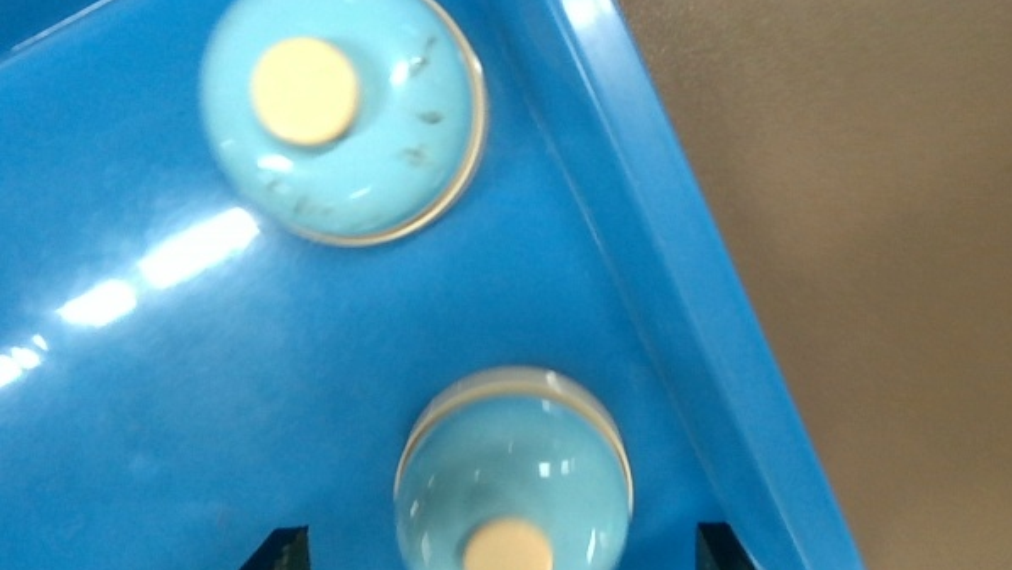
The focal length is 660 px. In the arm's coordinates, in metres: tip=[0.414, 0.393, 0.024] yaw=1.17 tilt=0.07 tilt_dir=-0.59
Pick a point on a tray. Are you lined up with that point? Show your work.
Tray: pixel (243, 397)
Spot straight below the gripper: (503, 536)
Offset right in the image ≈ -0.073 m
Offset up in the image ≈ 0.029 m
Image right, in the arm's axes = (cos(yaw), sin(yaw)) = (cos(1.17), sin(1.17)) = (0.390, 0.921)
Image up, in the arm's axes = (-sin(yaw), cos(yaw)) = (-0.921, 0.390)
Move = offset right * image right + offset up * image up = -0.073 * (0.390, 0.921) + 0.029 * (-0.921, 0.390) = (-0.055, -0.056) m
Goal = tip + move = (0.414, 0.393) + (-0.055, -0.056) = (0.359, 0.337) m
Length of the move = sqrt((-0.055)^2 + (-0.056)^2) = 0.078 m
Lined up (within 0.02 m)? 0.078 >= 0.02, so no
